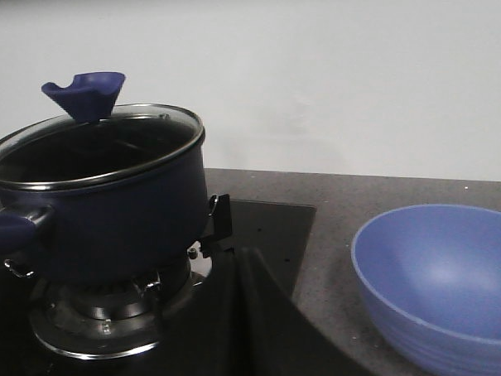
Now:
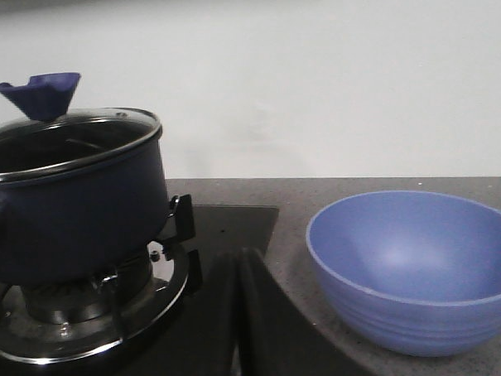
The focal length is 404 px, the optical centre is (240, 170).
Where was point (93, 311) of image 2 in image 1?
[134, 310]
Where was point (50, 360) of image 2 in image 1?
[93, 356]
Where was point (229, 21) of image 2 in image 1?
[272, 11]
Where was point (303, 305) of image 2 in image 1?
[342, 316]
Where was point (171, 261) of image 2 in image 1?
[208, 258]
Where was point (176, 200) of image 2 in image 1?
[215, 200]
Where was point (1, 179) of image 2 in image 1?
[49, 187]
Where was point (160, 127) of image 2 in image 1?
[203, 130]
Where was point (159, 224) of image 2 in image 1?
[199, 229]
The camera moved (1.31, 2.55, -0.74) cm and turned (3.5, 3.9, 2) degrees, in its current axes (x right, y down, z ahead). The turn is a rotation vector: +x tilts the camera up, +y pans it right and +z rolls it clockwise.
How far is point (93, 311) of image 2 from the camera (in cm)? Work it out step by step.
Same point in image 1: (134, 310)
Lens distortion: small
With the camera's turn undone = (134, 310) rotated by (-3.5, -3.9, -2) degrees = (107, 346)
Shift in y = 346 − 311 = 35 px
Pixels from centre = 346 − 170 = 176 px
Depth = (focal length × move down − pixels from centre × move ahead) ÷ shift = (404 × 2.55 − 176 × (-0.74)) ÷ 35 = (1030.2 − (-130.24)) ÷ 35 = 1160.44 ÷ 35 = 33.2 cm
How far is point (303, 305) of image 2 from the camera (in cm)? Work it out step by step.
Same point in image 1: (342, 316)
Lens distortion: small
With the camera's turn undone = (342, 316) rotated by (-3.5, -3.9, -2) degrees = (321, 339)
Shift in y = 339 − 305 = 34 px
Pixels from centre = 339 − 170 = 169 px
Depth = (focal length × move down − pixels from centre × move ahead) ÷ shift = (404 × 2.55 − 169 × (-0.74)) ÷ 34 = (1030.2 − (-125.06)) ÷ 34 = 1155.26 ÷ 34 = 34.0 cm
